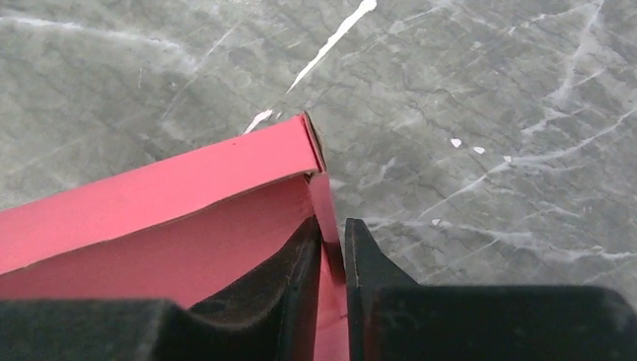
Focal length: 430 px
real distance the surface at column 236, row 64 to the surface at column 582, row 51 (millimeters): 157
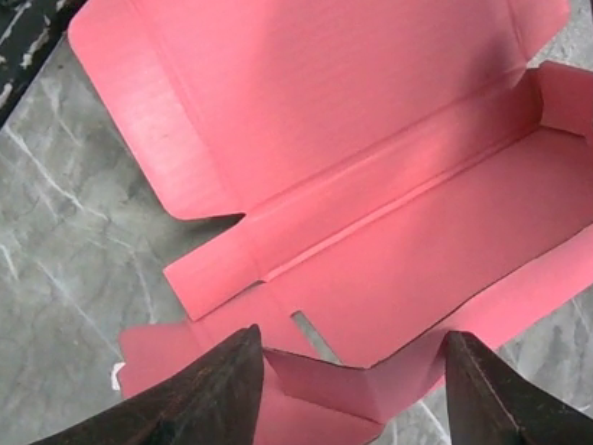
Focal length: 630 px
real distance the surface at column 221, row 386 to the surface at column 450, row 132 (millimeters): 142
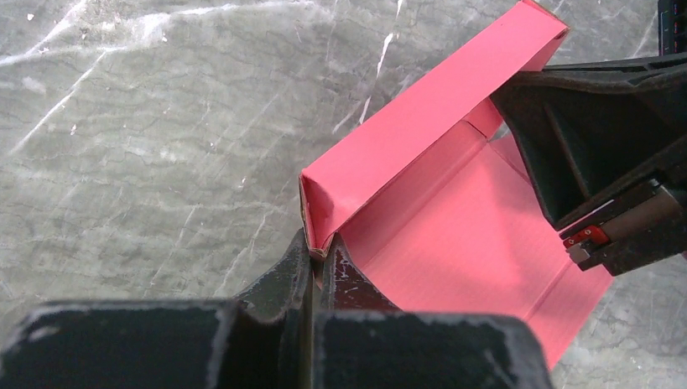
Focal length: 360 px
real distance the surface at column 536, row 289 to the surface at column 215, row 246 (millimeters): 165
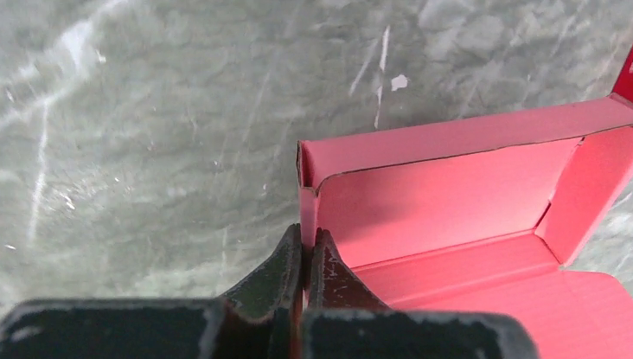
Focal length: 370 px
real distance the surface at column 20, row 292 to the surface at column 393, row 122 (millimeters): 175
